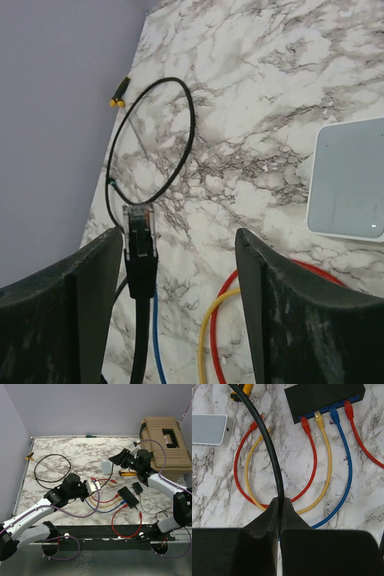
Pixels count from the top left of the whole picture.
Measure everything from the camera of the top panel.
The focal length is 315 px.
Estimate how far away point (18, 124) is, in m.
0.65
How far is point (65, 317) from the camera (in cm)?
8.2
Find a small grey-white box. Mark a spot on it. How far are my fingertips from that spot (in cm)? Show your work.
Where the fingertips would meet: pixel (177, 235), depth ≈ 14.9 cm
Small grey-white box: pixel (353, 178), depth ≈ 26.1 cm
Ahead = object depth - fingertip depth = 26.1 - 14.9 = 11.2 cm
Right of the fingertips ≈ 14.3 cm
Down from the fingertips ≈ -3.3 cm
Distance = sqrt(ahead^2 + right^2 + down^2) = sqrt(11.2^2 + 14.3^2 + (-3.3)^2) = 18.5 cm
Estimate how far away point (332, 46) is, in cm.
32.9
